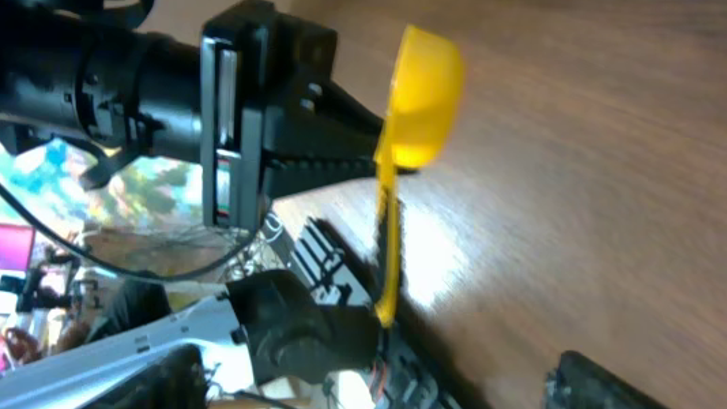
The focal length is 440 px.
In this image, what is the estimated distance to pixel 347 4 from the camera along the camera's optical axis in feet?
2.115

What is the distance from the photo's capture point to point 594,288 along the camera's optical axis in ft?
1.005

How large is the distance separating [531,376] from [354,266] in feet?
0.806

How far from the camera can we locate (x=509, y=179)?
37.7 cm

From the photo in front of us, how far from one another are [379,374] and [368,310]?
0.060 metres

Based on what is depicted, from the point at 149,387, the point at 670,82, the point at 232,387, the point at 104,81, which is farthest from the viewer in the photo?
the point at 232,387

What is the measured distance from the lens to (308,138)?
196mm

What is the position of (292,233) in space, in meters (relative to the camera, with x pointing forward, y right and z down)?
(0.655, -0.104, 0.043)

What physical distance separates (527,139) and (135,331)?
34.4 centimetres

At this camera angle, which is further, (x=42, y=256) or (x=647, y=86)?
(x=42, y=256)

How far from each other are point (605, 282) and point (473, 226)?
12.5cm

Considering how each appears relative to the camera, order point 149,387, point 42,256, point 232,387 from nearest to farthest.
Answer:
point 149,387 → point 232,387 → point 42,256

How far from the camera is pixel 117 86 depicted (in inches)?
7.65

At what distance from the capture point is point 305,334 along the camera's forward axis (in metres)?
0.347

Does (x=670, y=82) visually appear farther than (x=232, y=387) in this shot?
No

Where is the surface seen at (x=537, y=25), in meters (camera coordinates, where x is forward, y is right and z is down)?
(0.382, 0.153, -0.158)

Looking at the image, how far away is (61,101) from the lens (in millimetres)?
197

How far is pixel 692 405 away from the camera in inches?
9.87

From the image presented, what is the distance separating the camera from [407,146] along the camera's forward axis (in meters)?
0.196

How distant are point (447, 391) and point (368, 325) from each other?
0.091m

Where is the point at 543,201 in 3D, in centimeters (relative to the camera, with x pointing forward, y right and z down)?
(34.8, 14.5, -0.3)

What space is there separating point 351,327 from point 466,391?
0.372ft
